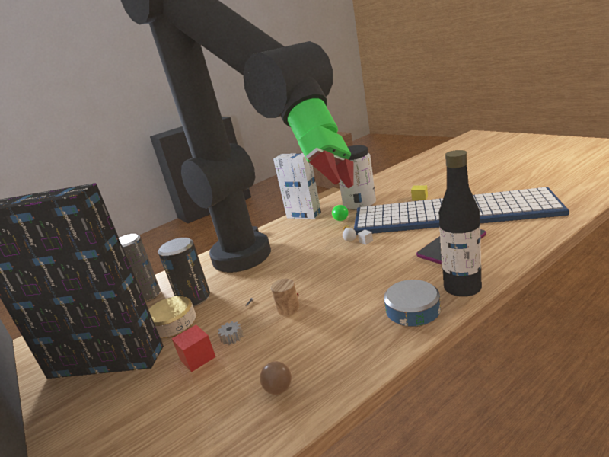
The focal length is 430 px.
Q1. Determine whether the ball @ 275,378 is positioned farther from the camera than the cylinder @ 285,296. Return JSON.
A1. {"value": false}

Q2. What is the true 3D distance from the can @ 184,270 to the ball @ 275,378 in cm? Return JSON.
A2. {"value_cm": 31.6}

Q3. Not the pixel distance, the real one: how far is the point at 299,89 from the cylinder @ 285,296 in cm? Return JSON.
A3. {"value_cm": 33.7}

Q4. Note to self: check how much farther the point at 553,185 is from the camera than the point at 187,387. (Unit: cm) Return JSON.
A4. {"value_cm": 37.7}

